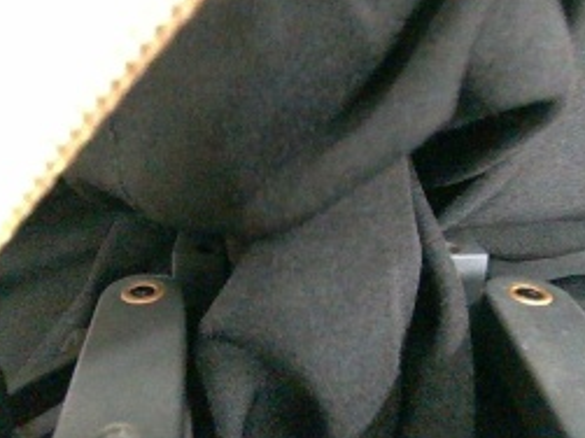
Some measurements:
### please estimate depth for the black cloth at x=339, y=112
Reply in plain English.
Somewhere near 2.7 inches.

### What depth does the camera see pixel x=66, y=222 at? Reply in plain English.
Pixel x=66, y=222 sits about 4.1 inches away.

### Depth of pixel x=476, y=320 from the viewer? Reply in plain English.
I'd estimate 3.0 inches.

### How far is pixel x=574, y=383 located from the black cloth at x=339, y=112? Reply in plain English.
Roughly 1.7 inches in a straight line.

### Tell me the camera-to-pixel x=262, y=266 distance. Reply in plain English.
That's 2.8 inches.

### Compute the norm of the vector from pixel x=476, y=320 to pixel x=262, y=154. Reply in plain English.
~1.6 inches

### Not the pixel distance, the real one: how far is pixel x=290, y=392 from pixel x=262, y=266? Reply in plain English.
Roughly 0.7 inches.

